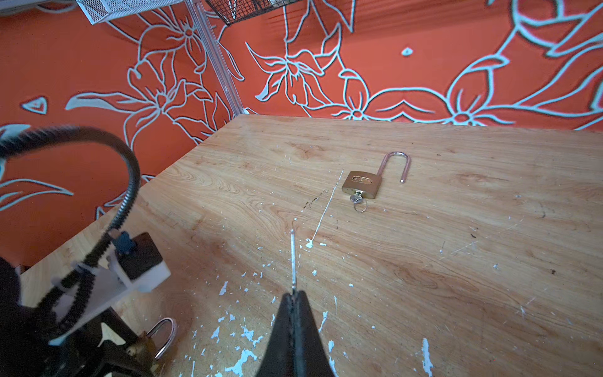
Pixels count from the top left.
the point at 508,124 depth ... 409mm
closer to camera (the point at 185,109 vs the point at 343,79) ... the point at 343,79
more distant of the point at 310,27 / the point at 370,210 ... the point at 310,27
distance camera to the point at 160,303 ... 324mm
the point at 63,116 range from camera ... 516mm
